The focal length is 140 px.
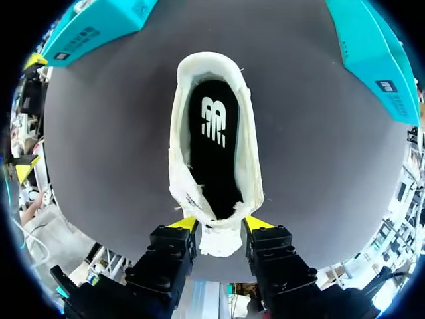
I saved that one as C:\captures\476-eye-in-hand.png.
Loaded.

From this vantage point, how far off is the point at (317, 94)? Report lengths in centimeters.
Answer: 17.6 cm
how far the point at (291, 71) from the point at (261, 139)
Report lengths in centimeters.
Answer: 12.9 cm
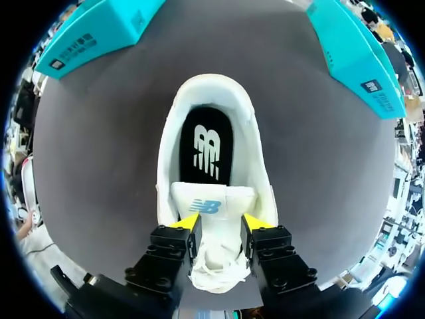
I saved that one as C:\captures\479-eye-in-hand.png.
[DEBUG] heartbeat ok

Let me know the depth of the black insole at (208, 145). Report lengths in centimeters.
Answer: 14.9 cm
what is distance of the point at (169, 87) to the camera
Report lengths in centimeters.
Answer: 17.6 cm
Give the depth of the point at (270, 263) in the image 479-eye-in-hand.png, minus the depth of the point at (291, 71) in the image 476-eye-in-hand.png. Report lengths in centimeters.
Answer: -11.2 cm
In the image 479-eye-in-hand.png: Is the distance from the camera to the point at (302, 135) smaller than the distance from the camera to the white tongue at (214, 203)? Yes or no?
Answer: no
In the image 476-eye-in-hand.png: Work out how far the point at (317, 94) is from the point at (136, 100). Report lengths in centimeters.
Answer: 30.8 cm
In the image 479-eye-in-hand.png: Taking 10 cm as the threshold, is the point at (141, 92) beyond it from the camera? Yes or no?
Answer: yes
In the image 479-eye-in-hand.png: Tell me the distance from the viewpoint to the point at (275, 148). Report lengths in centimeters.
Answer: 19.9 cm
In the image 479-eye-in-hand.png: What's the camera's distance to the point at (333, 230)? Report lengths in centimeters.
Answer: 23.2 cm
